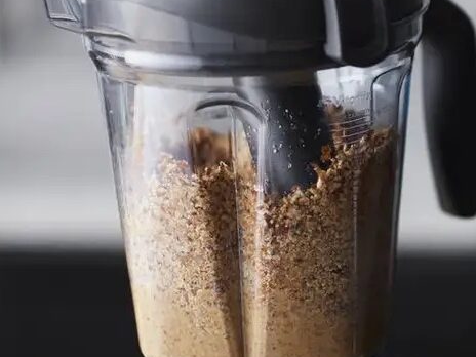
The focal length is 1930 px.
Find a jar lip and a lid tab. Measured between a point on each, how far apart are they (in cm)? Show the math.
Jar lip: at (236, 62), depth ~ 99.9 cm
Lid tab: at (351, 1), depth ~ 98.5 cm
Difference across the image ~ 6.6 cm
Depth difference = 99.9 - 98.5 = 1.4 cm
Total distance = sqrt(difference across the image**2 + depth difference**2) = sqrt(6.6**2 + 1.4**2) = 6.7 cm
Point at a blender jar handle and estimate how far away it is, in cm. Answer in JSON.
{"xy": [452, 106], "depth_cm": 112.3}
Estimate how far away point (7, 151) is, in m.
1.39
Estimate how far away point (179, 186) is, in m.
1.05
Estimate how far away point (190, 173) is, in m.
1.05
